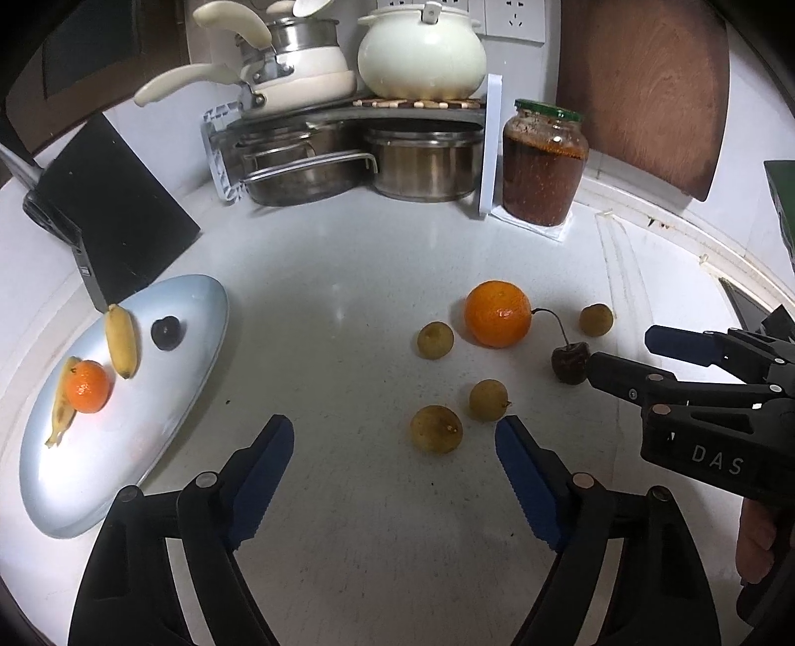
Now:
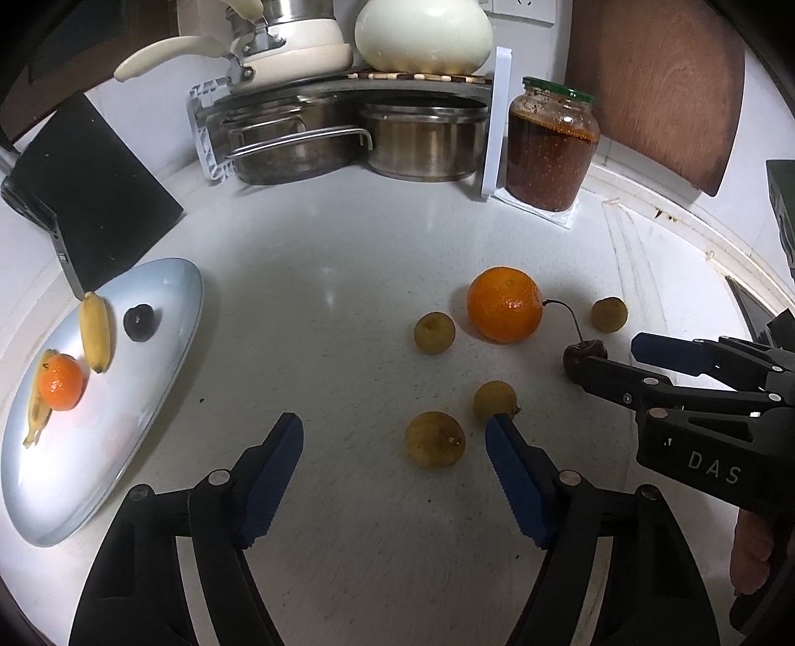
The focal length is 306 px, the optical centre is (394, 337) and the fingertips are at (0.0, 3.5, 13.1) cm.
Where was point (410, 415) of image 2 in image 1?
[414, 410]
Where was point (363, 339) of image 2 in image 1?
[371, 347]
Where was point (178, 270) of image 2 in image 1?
[203, 286]
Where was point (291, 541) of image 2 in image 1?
[299, 537]
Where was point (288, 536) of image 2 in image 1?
[296, 533]
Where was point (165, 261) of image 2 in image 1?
[189, 277]
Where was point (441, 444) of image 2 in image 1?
[440, 431]
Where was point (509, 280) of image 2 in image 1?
[500, 292]
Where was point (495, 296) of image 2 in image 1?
[487, 306]
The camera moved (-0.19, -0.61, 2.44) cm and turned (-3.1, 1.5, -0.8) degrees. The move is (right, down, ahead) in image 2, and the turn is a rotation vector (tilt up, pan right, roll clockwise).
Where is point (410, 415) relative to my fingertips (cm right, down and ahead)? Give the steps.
In image 1: (414, 410)
Lens distortion: small
Corrected for the turn = (414, 410) rotated by (3.1, -1.5, 0.8) degrees = (405, 393)
Disparity in y = 393 - 415 = -22 px
Pixels from centre = 393 - 337 = 56 px
Depth = (focal length · move down - pixels from centre · move ahead) / disparity = (306 · (-0.61) - 56 · 2.44) / (-22) = (-186.66 - 136.64) / (-22) = -323.3 / (-22) = 14.7 cm
Right of the camera = (x - centre x) · depth / focal length = (410 - 394) · 14.7 / 306 = 0.8 cm
Down from the camera = (y - centre y) · depth / focal length = (415 - 337) · 14.7 / 306 = 3.7 cm
From the fingertips = (right, down, depth) - fingertips = (0.8, 3.7, 14.7) - (0.0, 3.5, 13.1) = (0.8, 0.2, 1.6) cm
Between the fingers? maybe
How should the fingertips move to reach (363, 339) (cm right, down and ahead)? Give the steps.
In image 1: (371, 347)
Lens distortion: small
Corrected for the turn = (371, 347) rotated by (3.1, -1.5, 0.8) degrees = (363, 330)
Disparity in y = 330 - 339 = -9 px, too small to triangulate
Depth ≈ 18.4 cm
Right of the camera = (x - centre x) · depth / focal length = (363 - 394) · 18.4 / 306 = -1.9 cm
Down from the camera = (y - centre y) · depth / focal length = (339 - 337) · 18.4 / 306 = 0.1 cm
From the fingertips = (right, down, depth) - fingertips = (-1.9, 0.1, 18.4) - (0.0, 3.5, 13.1) = (-1.9, -3.4, 5.3) cm
Between the fingers? no
